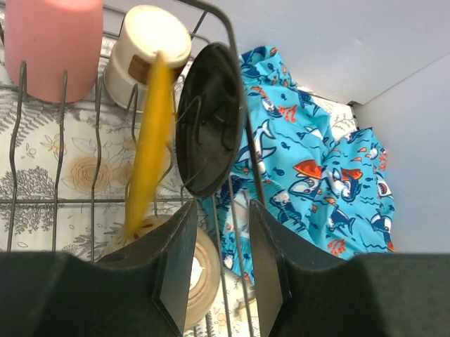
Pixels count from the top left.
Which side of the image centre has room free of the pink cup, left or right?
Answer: right
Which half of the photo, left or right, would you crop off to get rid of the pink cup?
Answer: left
